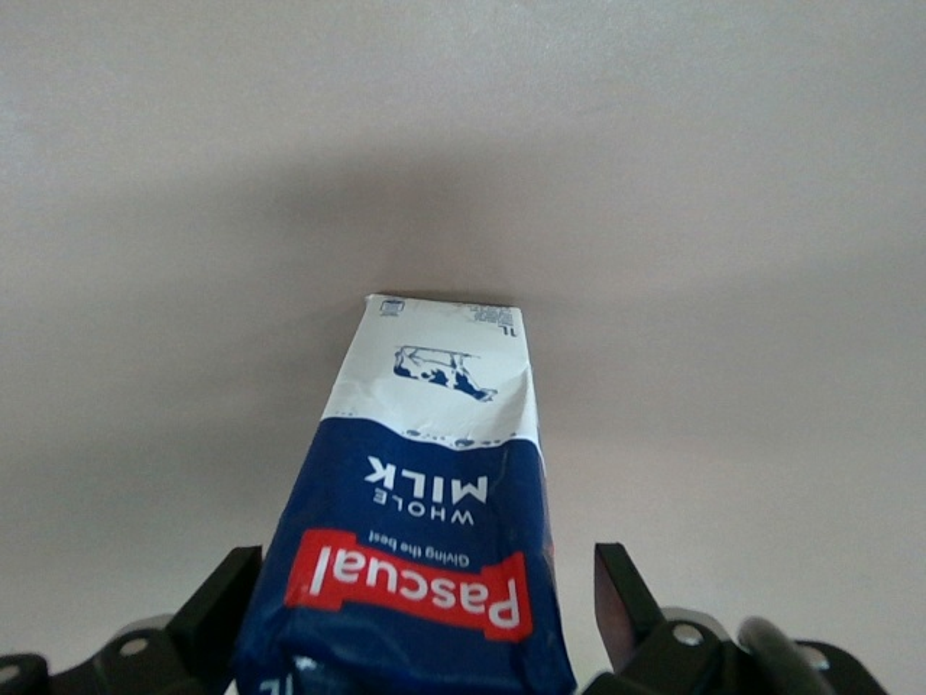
L/R offset to the red label at pixel (x=336, y=571)	left: 1.8 centimetres
